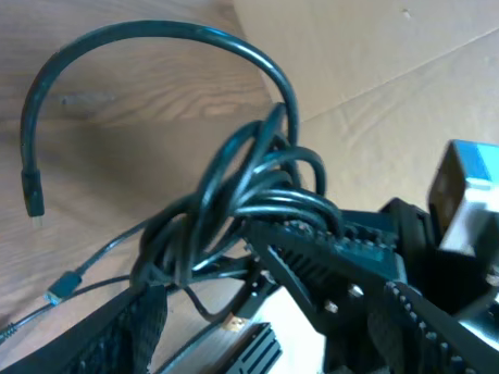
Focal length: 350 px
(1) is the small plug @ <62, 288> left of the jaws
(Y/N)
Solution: Y
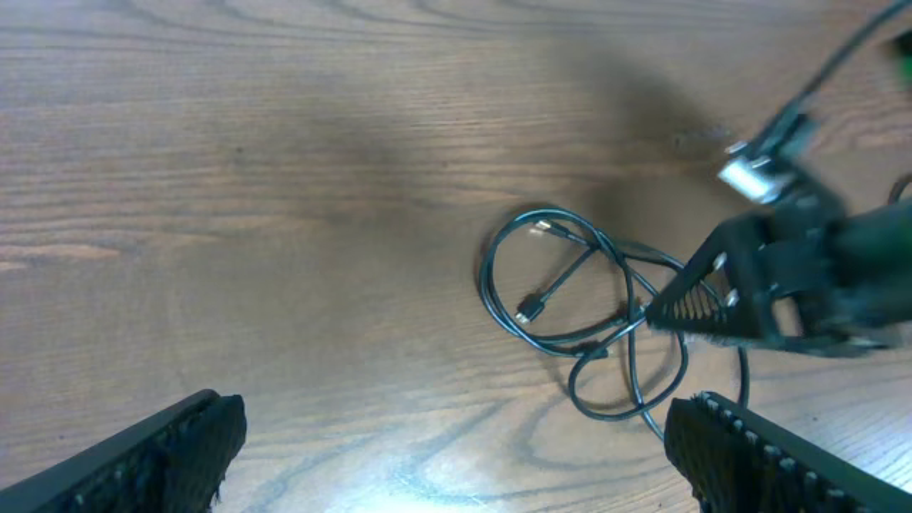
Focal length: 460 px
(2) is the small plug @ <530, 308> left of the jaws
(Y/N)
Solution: N
